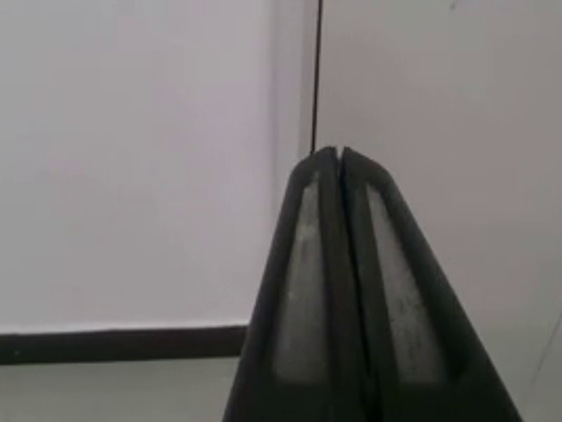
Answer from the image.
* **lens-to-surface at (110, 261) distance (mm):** 852
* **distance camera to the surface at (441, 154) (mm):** 457
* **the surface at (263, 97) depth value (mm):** 708
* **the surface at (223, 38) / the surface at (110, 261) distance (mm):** 334
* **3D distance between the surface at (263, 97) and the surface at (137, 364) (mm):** 462
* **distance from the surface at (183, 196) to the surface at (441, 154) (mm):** 403
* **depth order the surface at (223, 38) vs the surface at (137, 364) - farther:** surface at (137, 364)
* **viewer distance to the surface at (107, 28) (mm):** 656
